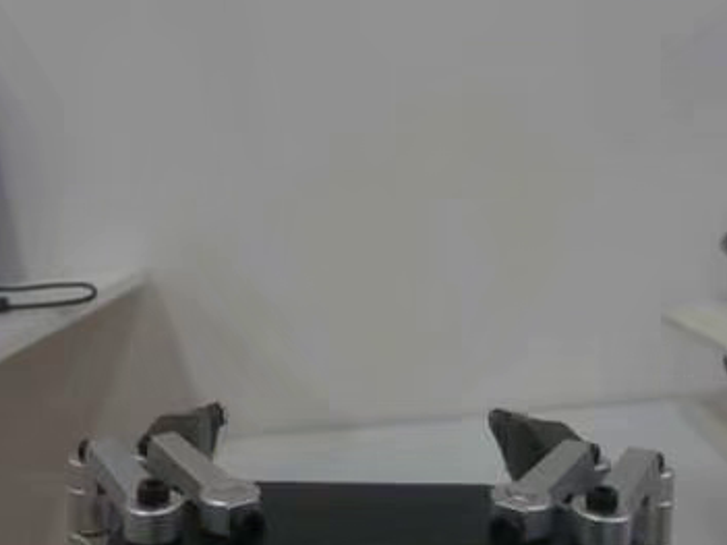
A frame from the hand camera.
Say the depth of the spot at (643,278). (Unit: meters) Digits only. 0.715
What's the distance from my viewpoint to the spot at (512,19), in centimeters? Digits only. 68.5
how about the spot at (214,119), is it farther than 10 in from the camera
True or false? True.
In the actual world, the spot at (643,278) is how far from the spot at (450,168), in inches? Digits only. 9.0
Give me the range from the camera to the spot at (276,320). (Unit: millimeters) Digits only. 764
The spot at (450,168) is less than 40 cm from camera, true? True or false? False.
